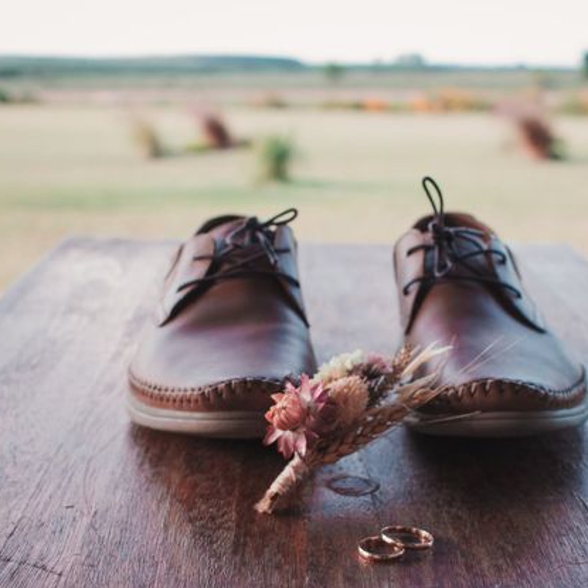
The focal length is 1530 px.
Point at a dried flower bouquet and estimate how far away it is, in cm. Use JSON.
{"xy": [343, 411], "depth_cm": 78.5}
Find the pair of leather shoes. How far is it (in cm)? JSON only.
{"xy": [269, 330], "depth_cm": 93.9}
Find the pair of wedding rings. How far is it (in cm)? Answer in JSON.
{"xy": [394, 543], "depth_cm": 76.4}
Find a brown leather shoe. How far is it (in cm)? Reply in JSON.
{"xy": [482, 333], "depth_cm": 94.5}
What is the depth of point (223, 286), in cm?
100.9
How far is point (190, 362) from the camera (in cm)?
91.0
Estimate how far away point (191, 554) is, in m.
0.756
